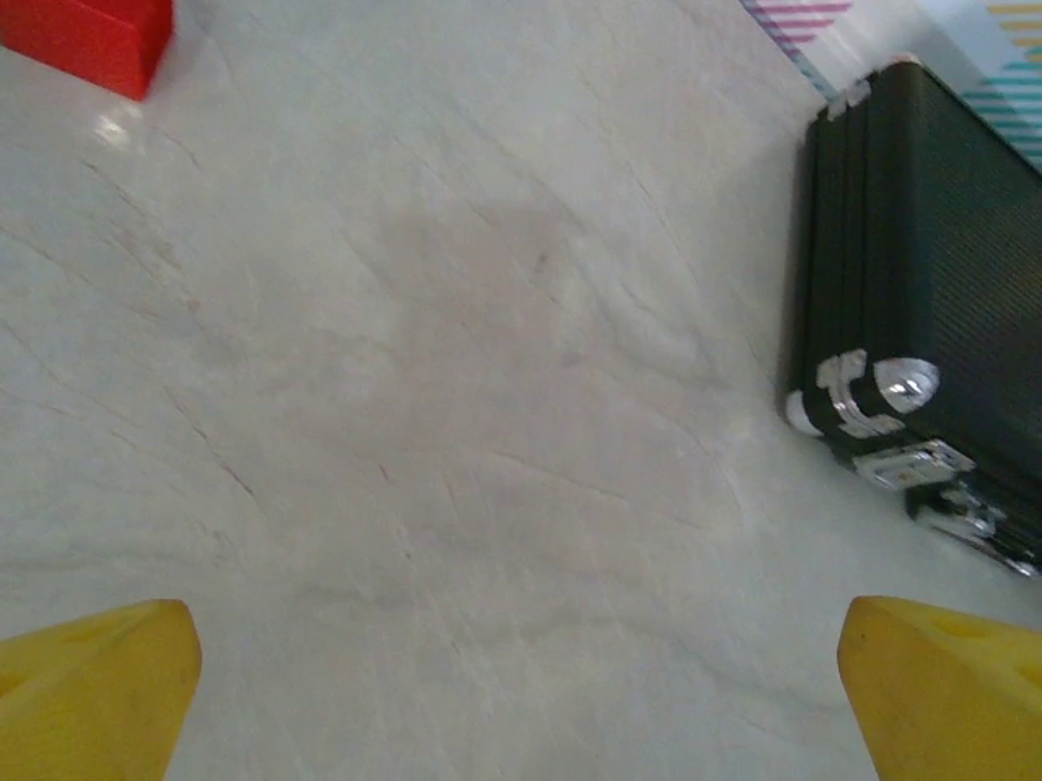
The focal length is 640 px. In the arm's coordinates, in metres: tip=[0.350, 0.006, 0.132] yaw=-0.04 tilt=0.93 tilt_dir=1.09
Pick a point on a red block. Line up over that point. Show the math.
Red block: pixel (78, 36)
Going straight down, the gripper lands at: (324, 633)
Offset right in the picture ≈ -0.091 m
Offset up in the picture ≈ 0.163 m
Picture right, in the arm's axes = (cos(yaw), sin(yaw)) = (cos(-0.04), sin(-0.04)) = (0.999, -0.040)
Picture up, in the arm's axes = (-sin(yaw), cos(yaw)) = (0.040, 0.999)
Move = offset right × picture right + offset up × picture up = -0.091 × (0.999, -0.040) + 0.163 × (0.040, 0.999) = (-0.084, 0.166) m
Goal = tip + move = (0.350, 0.006) + (-0.084, 0.166) = (0.266, 0.172) m
Length of the move = √((-0.084)² + 0.166²) = 0.186 m
Lined up before moving (within 0.02 m)? 0.186 ≥ 0.02, so no
